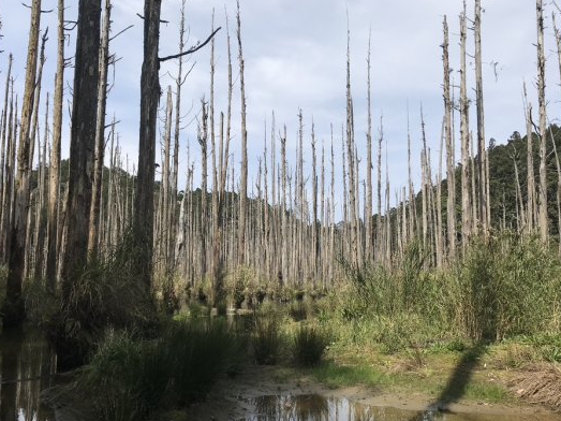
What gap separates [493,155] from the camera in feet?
170

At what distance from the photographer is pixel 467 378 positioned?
668cm

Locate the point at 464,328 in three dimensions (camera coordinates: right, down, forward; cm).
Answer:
(318, 203, 854)

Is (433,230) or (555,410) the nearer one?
(555,410)

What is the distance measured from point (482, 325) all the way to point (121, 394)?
6.36 m

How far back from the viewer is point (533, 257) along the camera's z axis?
346 inches

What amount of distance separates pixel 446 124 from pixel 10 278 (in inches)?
666

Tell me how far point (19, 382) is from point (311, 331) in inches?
169

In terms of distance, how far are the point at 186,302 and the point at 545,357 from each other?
14019 millimetres

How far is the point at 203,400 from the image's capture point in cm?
555

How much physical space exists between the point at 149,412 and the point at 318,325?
19.0 feet

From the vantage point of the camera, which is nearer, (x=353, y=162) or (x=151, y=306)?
(x=151, y=306)

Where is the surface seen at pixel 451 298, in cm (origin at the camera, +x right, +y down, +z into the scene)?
(306, 157, 891)

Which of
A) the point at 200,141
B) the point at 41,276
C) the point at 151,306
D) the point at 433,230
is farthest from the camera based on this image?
the point at 433,230

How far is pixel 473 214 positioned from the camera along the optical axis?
1695 cm

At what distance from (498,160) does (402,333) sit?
46204 mm

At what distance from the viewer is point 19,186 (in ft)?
42.5

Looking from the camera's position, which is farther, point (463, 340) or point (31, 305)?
point (31, 305)

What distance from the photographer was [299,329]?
367 inches

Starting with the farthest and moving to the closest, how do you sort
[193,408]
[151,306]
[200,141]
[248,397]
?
[200,141] → [151,306] → [248,397] → [193,408]

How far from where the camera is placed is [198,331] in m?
6.59

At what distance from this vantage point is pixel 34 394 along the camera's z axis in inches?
239

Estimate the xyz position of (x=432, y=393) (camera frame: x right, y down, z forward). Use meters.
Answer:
(1.94, 2.33, 6.30)
